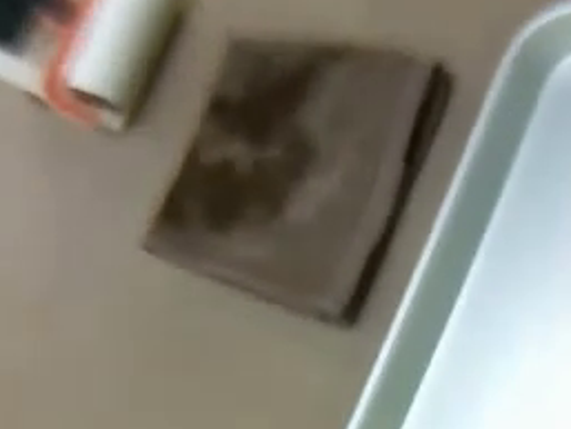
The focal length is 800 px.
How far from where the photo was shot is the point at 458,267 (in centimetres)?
41.1

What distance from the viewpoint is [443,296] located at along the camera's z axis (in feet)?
1.336

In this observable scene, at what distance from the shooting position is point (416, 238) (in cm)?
44.4

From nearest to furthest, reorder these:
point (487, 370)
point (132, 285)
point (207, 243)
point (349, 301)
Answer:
point (487, 370) → point (349, 301) → point (207, 243) → point (132, 285)

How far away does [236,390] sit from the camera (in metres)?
0.476

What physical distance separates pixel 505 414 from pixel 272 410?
0.462 ft

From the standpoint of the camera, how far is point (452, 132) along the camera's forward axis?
0.454m

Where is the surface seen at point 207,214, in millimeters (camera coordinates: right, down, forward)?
(-49, -1, 517)

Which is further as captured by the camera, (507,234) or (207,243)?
(207,243)

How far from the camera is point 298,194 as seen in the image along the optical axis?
48.6 centimetres

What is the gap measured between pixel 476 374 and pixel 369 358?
0.211 feet

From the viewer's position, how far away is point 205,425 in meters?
0.481

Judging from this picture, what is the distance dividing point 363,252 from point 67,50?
0.928 ft

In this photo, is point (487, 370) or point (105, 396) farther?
point (105, 396)

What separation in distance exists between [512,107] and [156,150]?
0.880 feet

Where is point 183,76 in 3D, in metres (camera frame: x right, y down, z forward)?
(-0.074, -0.103, 0.593)

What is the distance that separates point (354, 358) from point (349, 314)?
2.5cm

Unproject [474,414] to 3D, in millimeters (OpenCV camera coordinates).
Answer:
(94, 97, 387)

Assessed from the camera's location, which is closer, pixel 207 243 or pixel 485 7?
pixel 485 7

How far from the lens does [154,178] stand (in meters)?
0.574

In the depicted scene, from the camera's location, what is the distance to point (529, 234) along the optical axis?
0.404 meters

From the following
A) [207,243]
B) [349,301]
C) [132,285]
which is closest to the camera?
[349,301]

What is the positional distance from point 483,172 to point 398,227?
0.205ft
